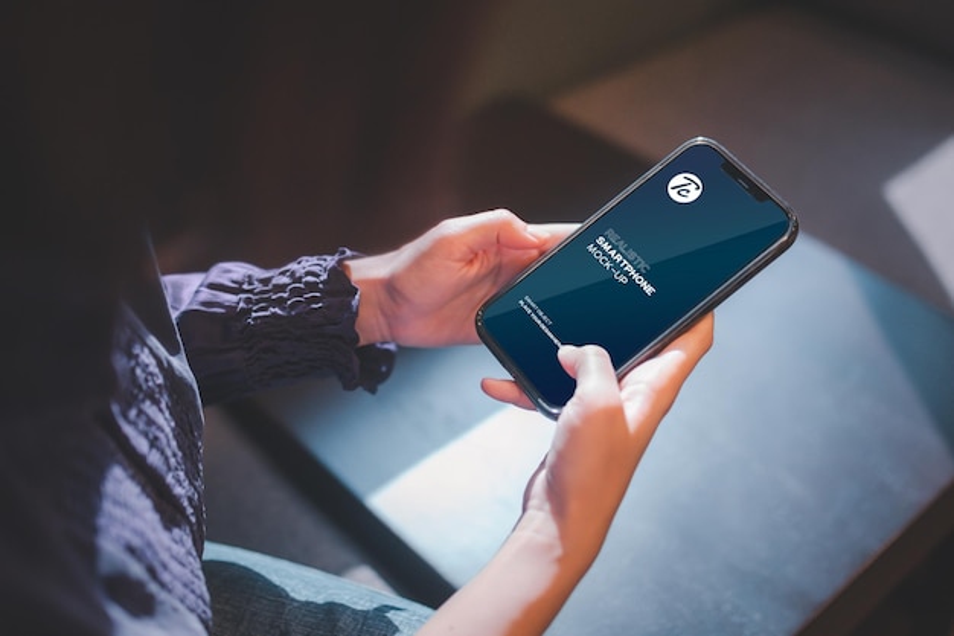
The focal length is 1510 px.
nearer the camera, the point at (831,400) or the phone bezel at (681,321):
phone bezel at (681,321)
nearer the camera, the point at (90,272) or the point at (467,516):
point at (90,272)
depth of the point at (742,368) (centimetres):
82.5
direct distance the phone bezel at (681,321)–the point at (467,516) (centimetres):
16.9
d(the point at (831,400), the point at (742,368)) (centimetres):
5.0
